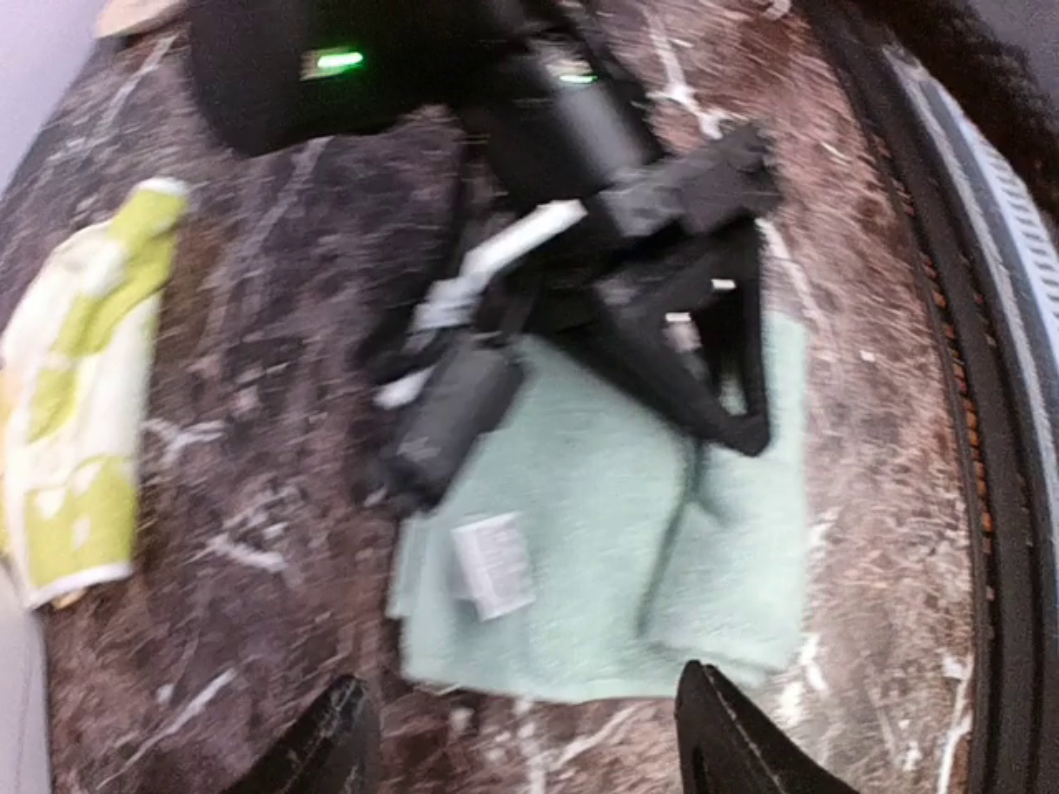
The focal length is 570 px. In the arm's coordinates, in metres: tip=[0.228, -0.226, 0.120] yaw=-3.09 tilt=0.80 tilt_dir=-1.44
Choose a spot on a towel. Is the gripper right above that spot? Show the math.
Towel: at (78, 334)
Going straight down, the gripper lands at: (550, 658)
Gap right in the image ≈ -0.234 m
Gap up in the image ≈ 0.135 m
Image right, in the arm's axes = (cos(yaw), sin(yaw)) = (cos(-3.09), sin(-3.09)) = (-0.999, -0.052)
Image up, in the arm's axes = (-sin(yaw), cos(yaw)) = (0.052, -0.999)
Move = gap right * image right + gap up * image up = -0.234 * (-0.999, -0.052) + 0.135 * (0.052, -0.999) = (0.241, -0.123) m
Goal = tip + move = (0.228, -0.226) + (0.241, -0.123) = (0.469, -0.349) m
Length of the move = sqrt(0.241^2 + (-0.123)^2) = 0.271 m
Lined up (within 0.02 m)? 0.271 >= 0.02, so no
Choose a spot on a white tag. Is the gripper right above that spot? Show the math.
White tag: at (490, 546)
Going straight down, the gripper lands at: (550, 658)
Gap right in the image ≈ -0.019 m
Gap up in the image ≈ 0.039 m
Image right, in the arm's axes = (cos(yaw), sin(yaw)) = (cos(-3.09), sin(-3.09)) = (-0.999, -0.052)
Image up, in the arm's axes = (-sin(yaw), cos(yaw)) = (0.052, -0.999)
Move = gap right * image right + gap up * image up = -0.019 * (-0.999, -0.052) + 0.039 * (0.052, -0.999) = (0.021, -0.038) m
Goal = tip + move = (0.228, -0.226) + (0.021, -0.038) = (0.249, -0.264) m
Length of the move = sqrt(0.021^2 + (-0.038)^2) = 0.043 m
Lined up (within 0.02 m)? 0.043 >= 0.02, so no
